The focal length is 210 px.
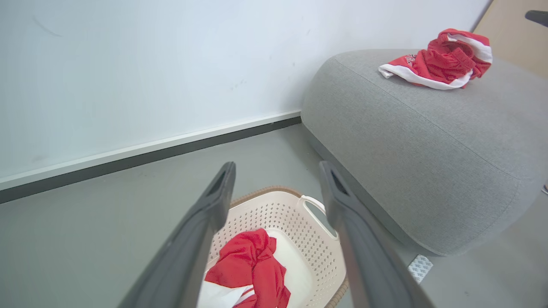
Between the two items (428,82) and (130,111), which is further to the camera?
(130,111)

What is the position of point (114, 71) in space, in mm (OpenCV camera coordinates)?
(-347, -199, 436)

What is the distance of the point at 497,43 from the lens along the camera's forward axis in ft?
3.265

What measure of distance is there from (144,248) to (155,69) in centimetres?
41.3

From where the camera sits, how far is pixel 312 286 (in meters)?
0.459

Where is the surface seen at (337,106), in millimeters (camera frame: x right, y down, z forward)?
(172, -156, 569)

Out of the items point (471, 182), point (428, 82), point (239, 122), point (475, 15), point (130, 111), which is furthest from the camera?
point (475, 15)

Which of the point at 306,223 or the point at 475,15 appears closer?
the point at 306,223

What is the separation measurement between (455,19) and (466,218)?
1131 mm

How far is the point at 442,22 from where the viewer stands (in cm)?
96.4

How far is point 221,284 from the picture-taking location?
408mm

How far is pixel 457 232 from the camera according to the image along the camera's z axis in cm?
40.5

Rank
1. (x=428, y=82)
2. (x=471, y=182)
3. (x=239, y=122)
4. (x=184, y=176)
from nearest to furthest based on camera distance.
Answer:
(x=471, y=182), (x=428, y=82), (x=184, y=176), (x=239, y=122)

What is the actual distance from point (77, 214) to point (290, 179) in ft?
1.853

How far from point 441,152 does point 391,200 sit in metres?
0.154

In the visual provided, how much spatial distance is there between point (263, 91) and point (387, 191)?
0.475m

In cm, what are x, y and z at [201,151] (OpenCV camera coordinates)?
(-24.2, -4.0, 68.9)

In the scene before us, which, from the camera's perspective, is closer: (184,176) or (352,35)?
(184,176)

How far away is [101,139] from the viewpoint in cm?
50.8

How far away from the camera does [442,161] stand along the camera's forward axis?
399 millimetres

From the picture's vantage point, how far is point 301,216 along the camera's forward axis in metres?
0.476

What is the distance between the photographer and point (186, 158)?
65.5 cm

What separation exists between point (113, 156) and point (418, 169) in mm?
738
